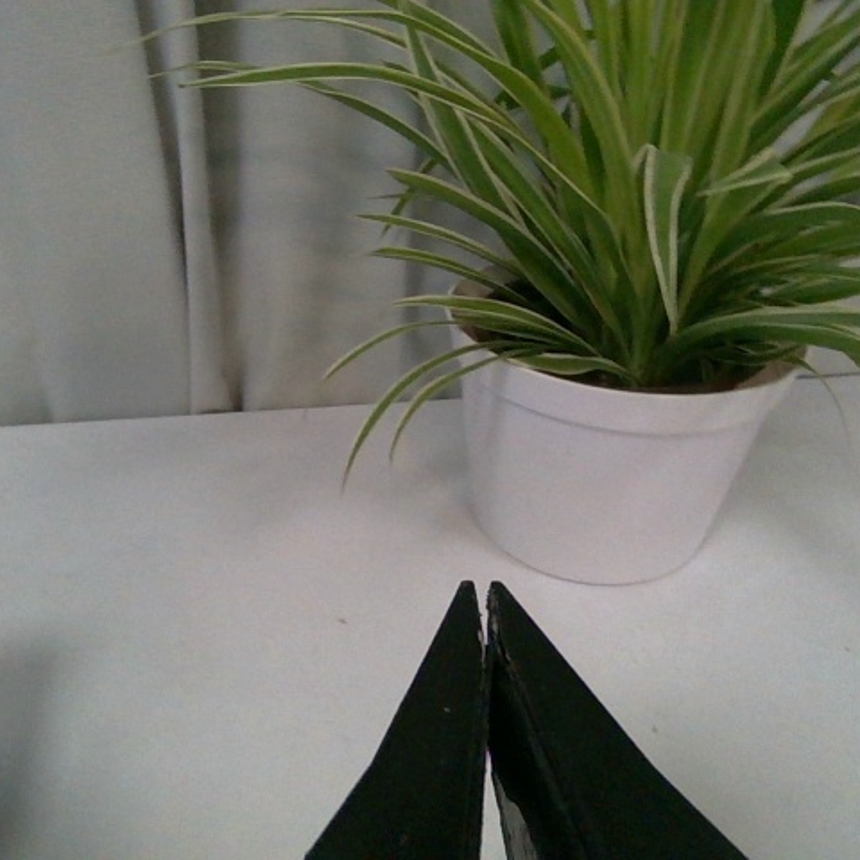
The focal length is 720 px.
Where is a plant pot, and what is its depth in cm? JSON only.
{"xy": [613, 477], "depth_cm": 33.7}
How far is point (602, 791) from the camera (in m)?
0.063
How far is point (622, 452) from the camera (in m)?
0.326
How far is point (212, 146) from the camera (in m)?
0.425
